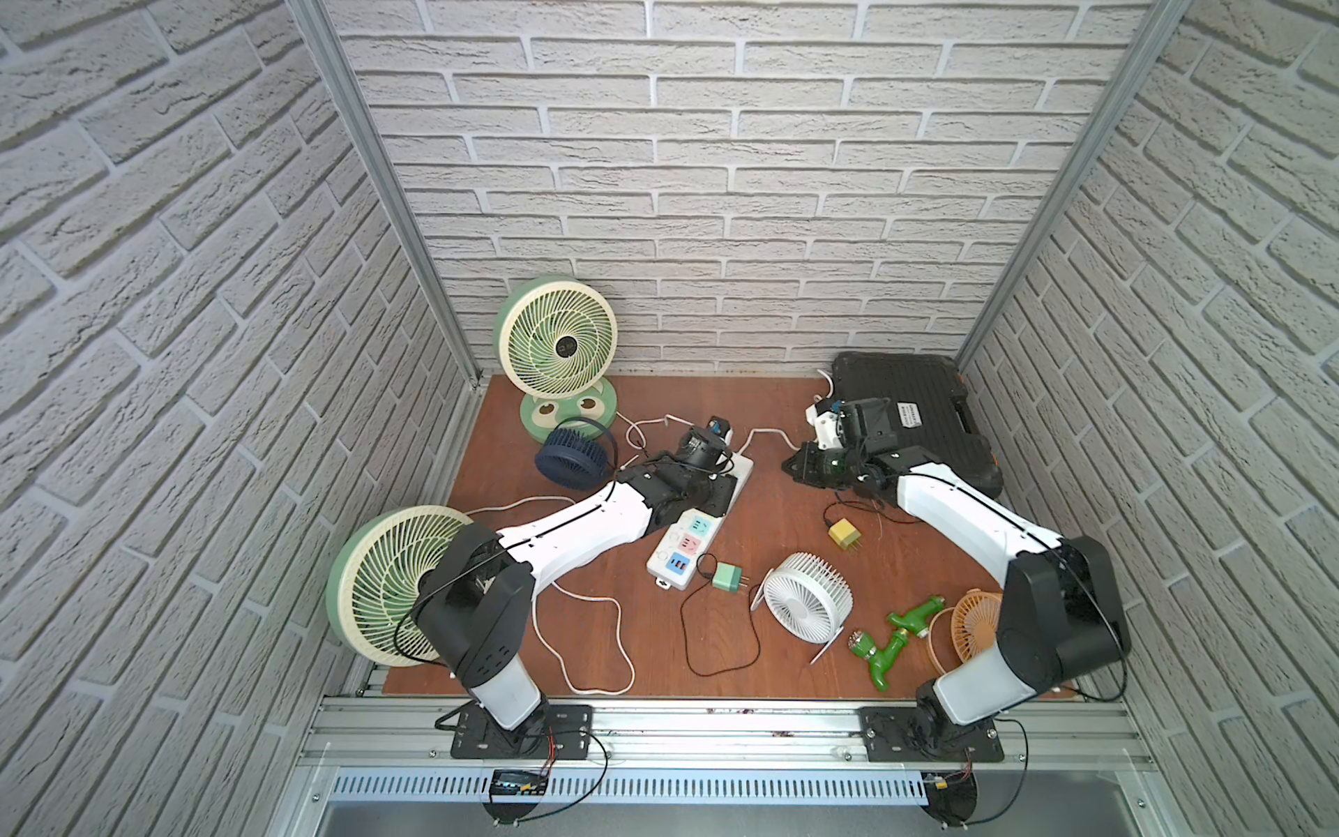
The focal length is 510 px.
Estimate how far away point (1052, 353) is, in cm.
93.9
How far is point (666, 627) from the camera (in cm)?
85.7
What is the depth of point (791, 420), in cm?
115.3
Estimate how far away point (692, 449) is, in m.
0.670
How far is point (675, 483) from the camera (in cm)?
67.2
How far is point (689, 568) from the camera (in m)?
0.895
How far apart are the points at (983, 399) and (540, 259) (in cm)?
102.8
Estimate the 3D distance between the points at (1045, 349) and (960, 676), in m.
0.660
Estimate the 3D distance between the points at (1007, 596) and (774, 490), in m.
0.563
